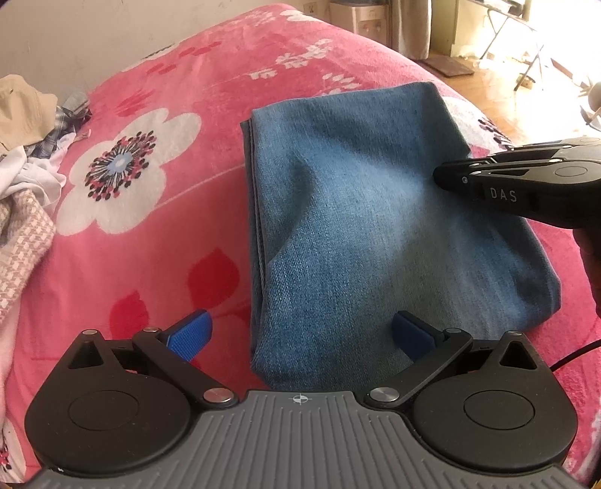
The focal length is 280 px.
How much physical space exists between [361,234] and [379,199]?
3.1 cm

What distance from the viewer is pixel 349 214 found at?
16.0 centimetres

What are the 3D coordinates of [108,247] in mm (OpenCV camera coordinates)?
(-196, 6, 233)

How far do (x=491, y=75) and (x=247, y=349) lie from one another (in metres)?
1.864

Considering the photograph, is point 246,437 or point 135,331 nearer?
point 246,437

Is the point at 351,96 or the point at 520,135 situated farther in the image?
the point at 520,135

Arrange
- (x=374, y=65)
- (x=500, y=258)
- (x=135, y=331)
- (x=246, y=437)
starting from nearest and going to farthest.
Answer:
(x=246, y=437), (x=500, y=258), (x=135, y=331), (x=374, y=65)

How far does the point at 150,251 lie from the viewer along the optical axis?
0.225 m

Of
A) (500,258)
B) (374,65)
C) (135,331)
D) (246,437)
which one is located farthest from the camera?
(374,65)

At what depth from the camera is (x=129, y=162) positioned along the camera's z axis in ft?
0.990

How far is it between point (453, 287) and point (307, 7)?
166.8 centimetres

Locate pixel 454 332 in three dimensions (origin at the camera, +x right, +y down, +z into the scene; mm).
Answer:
(56, 33, 87)

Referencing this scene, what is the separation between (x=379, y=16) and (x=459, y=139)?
4.699ft

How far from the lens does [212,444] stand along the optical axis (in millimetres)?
43

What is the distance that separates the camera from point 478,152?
227 millimetres

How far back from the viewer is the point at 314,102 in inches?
8.37

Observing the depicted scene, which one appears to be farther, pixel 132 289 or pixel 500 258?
pixel 132 289

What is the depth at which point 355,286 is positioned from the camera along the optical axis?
14.4 cm

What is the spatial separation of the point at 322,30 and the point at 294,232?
500 mm

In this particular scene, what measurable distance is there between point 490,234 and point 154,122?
0.426 meters

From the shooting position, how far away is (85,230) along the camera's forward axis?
0.249 m

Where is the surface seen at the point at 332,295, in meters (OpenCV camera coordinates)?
(0.015, 0.027, 0.140)

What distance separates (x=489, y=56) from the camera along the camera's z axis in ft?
3.832
